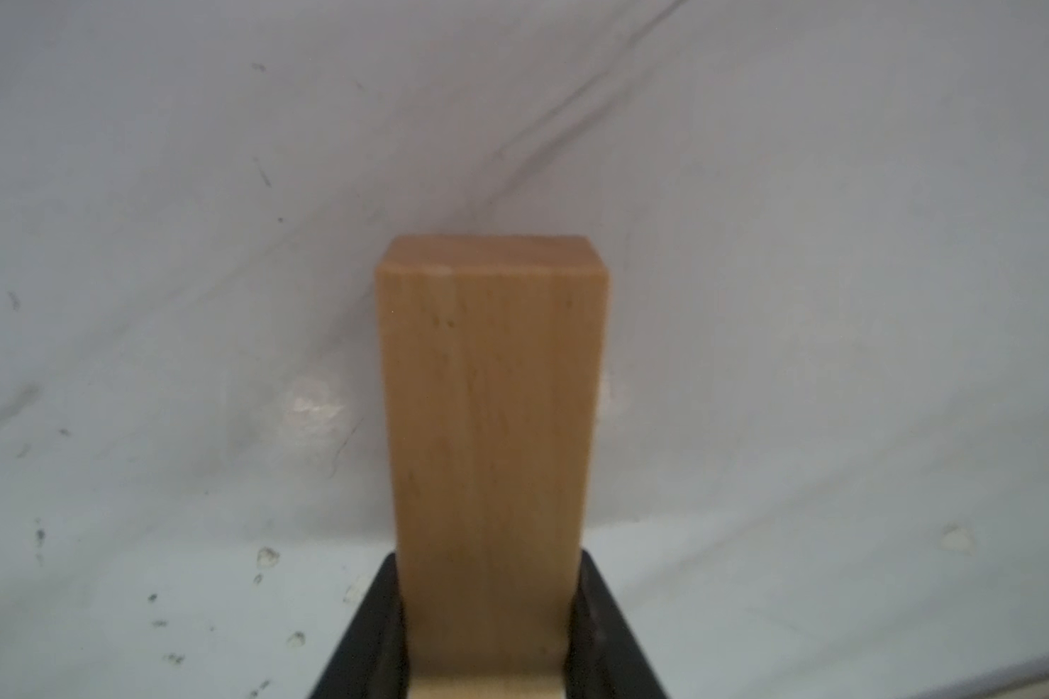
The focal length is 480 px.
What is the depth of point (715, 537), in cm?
10.8
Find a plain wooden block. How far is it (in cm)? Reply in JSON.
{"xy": [491, 573], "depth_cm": 7.4}
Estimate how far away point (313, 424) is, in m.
0.094
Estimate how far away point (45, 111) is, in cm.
7.5
